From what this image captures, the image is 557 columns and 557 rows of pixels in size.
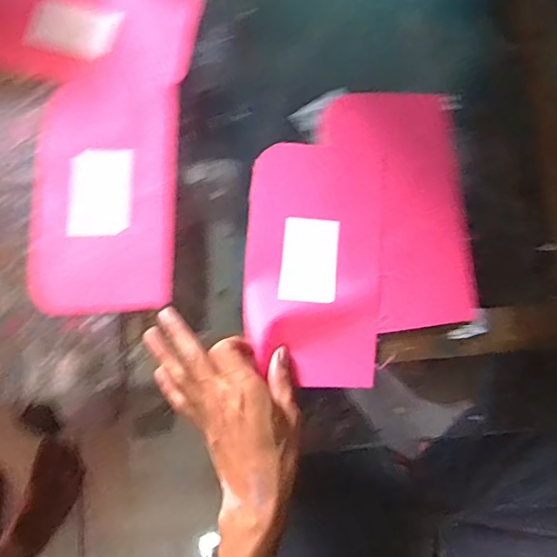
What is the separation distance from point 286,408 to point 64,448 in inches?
30.56

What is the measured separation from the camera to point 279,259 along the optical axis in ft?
1.64

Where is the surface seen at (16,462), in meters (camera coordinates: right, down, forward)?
(-0.490, 0.344, 1.012)

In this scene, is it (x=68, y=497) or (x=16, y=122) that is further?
(x=68, y=497)

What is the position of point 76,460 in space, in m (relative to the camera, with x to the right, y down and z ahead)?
(-0.397, 0.357, 1.059)

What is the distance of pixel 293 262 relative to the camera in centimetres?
49.9

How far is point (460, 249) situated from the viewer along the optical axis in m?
0.49

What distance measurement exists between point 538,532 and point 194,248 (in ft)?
2.08

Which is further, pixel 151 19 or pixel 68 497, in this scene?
pixel 68 497

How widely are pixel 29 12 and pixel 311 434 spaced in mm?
572

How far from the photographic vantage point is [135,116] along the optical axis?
520 mm

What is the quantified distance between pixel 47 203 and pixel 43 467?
71.2cm

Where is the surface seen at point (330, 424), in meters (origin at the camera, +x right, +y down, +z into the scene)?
(0.066, 0.185, 0.675)

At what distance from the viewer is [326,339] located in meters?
0.49

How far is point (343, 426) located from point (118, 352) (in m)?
0.31

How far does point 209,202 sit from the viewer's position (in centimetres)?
90.7

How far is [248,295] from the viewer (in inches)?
19.46

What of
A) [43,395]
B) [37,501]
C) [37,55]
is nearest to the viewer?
[43,395]

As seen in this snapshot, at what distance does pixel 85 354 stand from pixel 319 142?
0.976ft

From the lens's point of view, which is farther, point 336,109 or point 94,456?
point 94,456

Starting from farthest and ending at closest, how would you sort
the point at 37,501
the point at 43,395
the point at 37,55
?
the point at 37,501
the point at 37,55
the point at 43,395

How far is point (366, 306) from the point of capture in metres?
0.49

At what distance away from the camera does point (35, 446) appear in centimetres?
102.6
